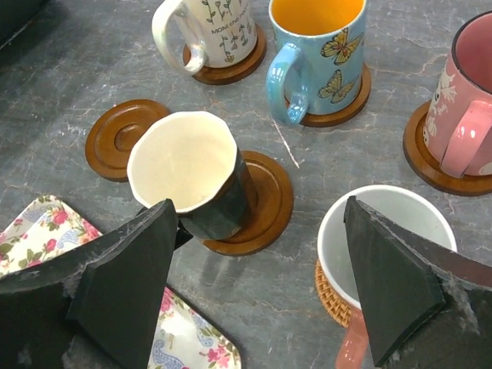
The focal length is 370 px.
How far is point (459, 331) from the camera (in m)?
0.063
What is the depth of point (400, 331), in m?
0.090
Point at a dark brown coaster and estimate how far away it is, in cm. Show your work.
Pixel: (117, 135)
Edges: (97, 172), (144, 99)
Size in pixels = √((144 - 97)² + (172 - 99)²) = 87 px
Physical size ≈ 10.5 cm
Depth = focal length · physical size / size in pixels = 370 · 10.5 / 87 = 44.7 cm
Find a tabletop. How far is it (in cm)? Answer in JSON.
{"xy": [15, 72], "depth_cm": 54.4}
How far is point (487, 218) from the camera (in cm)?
32.6
